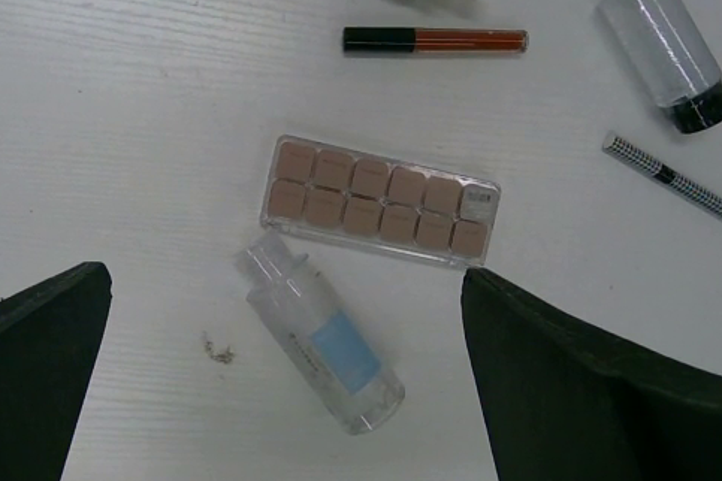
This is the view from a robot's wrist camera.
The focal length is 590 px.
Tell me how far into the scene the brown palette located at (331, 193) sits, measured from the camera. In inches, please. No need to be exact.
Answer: 12 inches
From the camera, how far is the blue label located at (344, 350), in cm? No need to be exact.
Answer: 29 centimeters
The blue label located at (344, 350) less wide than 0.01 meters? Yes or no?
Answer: no
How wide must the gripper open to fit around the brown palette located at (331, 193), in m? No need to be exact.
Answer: 0.05 meters
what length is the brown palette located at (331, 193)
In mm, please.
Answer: 126 millimeters
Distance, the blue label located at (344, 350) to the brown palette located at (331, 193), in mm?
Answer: 82 millimeters
